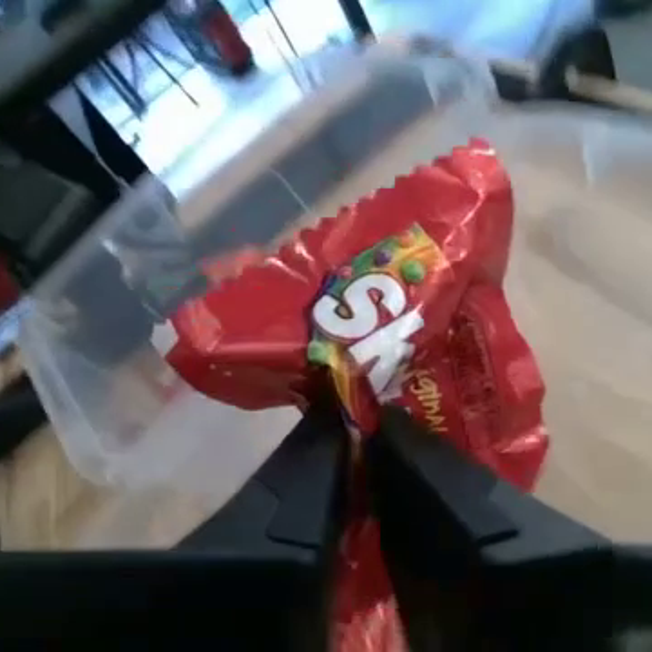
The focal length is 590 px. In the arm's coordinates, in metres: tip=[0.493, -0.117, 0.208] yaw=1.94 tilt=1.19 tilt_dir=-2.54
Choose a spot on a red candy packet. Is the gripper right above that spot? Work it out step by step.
Red candy packet: at (388, 335)
Where the gripper would land: (361, 427)
Gap right in the picture ≈ 0.012 m
Gap up in the picture ≈ 0.006 m
Picture right, in the arm's axes = (cos(yaw), sin(yaw)) = (cos(1.94), sin(1.94)) = (-0.361, 0.933)
Picture up, in the arm's axes = (-sin(yaw), cos(yaw)) = (-0.933, -0.361)
Move = gap right × picture right + gap up × picture up = 0.012 × (-0.361, 0.933) + 0.006 × (-0.933, -0.361) = (-0.010, 0.009) m
New position = tip + move = (0.493, -0.117) + (-0.010, 0.009) = (0.483, -0.108) m
Distance to move = √((-0.010)² + 0.009²) = 0.013 m
Lined up (within 0.02 m)? 0.013 < 0.02, so yes
